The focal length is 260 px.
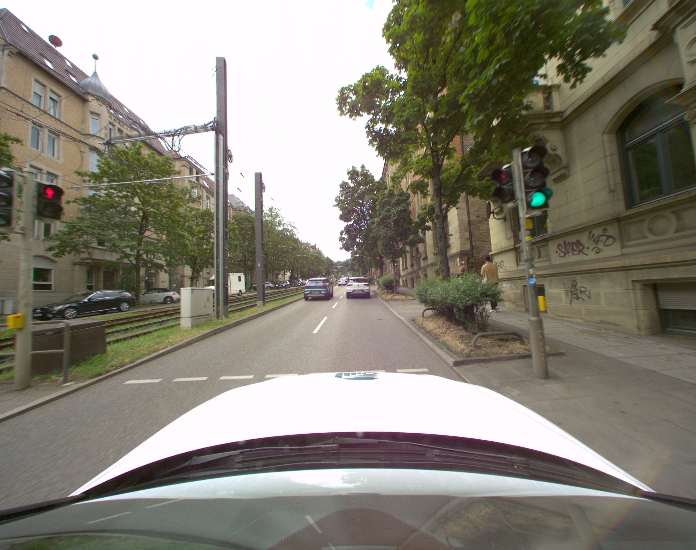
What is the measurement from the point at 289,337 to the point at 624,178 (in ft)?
26.9

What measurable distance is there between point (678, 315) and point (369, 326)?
6484 mm

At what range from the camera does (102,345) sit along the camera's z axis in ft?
15.6

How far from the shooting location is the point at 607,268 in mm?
5425

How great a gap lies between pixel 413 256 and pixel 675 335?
1890 centimetres

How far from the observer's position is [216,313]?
31.3 feet

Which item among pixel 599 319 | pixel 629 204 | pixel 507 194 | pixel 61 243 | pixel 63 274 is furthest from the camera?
pixel 63 274

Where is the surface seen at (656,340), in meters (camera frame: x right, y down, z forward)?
(5.19, 1.14, 4.45)

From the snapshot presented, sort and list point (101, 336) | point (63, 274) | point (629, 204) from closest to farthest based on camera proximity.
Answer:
point (101, 336) → point (629, 204) → point (63, 274)

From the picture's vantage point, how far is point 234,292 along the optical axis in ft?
96.4

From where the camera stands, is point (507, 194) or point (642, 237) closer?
point (507, 194)

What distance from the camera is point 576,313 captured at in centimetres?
628

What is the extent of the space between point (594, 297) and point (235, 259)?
145 ft

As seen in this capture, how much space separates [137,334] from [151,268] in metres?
22.0

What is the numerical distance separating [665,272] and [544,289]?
2.93 m

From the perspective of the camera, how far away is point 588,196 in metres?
5.83

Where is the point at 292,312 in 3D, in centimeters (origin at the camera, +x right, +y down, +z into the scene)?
(-277, 176, 1186)

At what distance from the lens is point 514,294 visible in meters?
8.77

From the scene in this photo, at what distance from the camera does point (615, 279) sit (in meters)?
5.31

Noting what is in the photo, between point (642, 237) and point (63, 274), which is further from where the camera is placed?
point (63, 274)

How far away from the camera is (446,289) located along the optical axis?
5396 millimetres

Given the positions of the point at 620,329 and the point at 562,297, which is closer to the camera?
the point at 620,329

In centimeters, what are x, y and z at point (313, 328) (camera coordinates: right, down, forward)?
(-120, 166, 800)
